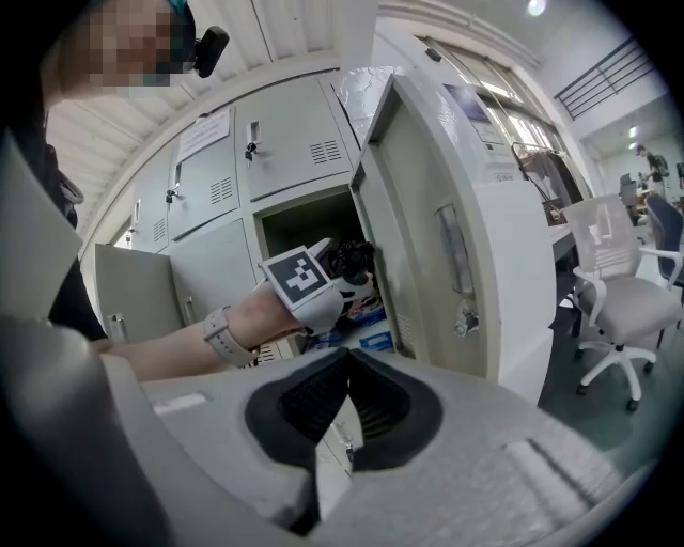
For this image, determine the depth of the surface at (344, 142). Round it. Approx. 35 cm.
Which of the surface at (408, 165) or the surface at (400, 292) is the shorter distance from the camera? The surface at (408, 165).
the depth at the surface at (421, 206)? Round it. Approx. 17 cm.
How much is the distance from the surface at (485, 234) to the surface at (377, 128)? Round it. Approx. 20 cm.
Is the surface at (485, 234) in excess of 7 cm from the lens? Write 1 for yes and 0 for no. 1
